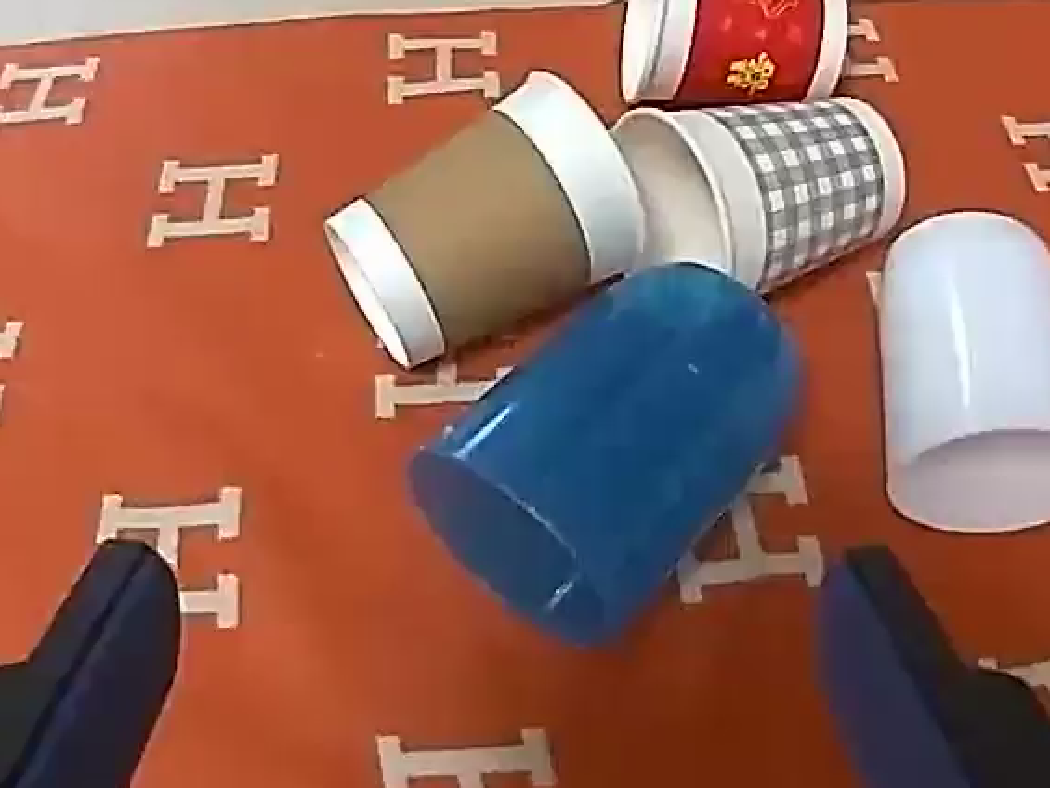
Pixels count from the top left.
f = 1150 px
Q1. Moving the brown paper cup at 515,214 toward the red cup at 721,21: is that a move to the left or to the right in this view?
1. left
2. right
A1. 2. right

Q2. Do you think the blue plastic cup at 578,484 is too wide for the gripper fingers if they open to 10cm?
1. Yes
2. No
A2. 2. No

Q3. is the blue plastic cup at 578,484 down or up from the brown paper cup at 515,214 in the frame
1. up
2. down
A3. 2. down

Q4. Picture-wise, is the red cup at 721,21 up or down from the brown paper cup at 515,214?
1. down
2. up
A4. 2. up

